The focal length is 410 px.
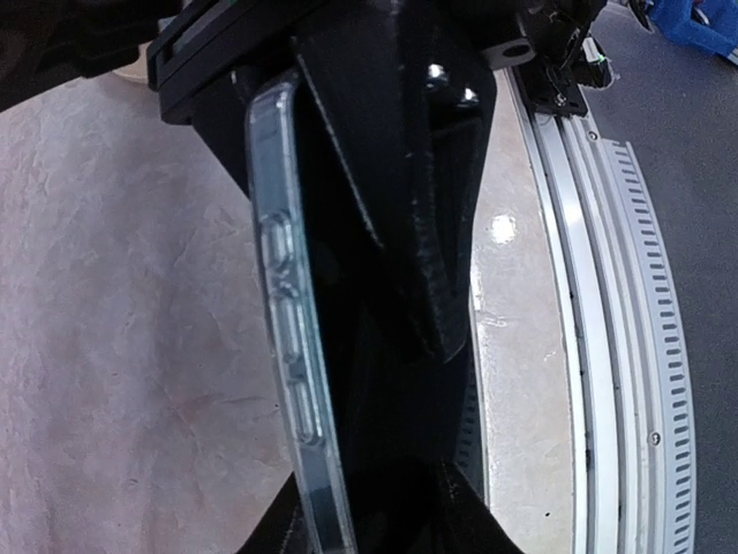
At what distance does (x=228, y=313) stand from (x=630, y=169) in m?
0.375

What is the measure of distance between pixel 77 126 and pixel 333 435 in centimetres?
40.8

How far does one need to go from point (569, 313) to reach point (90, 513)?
373 millimetres

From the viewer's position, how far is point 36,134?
0.303m

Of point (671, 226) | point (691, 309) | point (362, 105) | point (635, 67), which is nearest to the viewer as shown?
point (362, 105)

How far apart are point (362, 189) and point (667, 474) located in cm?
33.1

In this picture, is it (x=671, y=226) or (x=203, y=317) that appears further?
(x=671, y=226)

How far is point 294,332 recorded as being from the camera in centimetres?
6.6

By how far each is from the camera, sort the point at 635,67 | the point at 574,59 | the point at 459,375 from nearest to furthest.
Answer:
the point at 459,375, the point at 574,59, the point at 635,67

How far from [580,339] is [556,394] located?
4.7 centimetres

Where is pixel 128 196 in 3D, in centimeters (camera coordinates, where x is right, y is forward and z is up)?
(-19.4, 28.4, 6.5)

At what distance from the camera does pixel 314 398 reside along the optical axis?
6.5cm

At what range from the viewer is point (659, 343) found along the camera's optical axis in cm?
27.0

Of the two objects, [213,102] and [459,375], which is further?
[459,375]

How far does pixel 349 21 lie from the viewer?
5.8cm

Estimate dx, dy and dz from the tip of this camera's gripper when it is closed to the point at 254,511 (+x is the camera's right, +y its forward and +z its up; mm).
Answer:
(-73, 123, -94)

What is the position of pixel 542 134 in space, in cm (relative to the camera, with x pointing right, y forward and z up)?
(15.8, 33.5, 13.1)

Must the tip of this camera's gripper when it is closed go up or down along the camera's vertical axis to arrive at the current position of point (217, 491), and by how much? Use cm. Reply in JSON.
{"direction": "down", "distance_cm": 8.3}

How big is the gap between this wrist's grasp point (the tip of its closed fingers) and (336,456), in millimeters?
37

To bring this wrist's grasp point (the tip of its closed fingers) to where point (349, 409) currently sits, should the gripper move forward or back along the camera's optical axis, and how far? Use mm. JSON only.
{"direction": "back", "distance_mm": 24}

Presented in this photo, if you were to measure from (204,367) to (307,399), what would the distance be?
208mm

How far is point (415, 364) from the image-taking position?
8.9 cm

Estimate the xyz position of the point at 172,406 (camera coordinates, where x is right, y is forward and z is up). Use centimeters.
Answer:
(-12.8, 23.5, -8.4)

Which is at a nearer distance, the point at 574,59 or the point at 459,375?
the point at 459,375

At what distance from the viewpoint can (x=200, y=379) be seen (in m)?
0.243

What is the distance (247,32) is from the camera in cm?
6.9

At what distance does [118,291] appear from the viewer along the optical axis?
0.844 feet
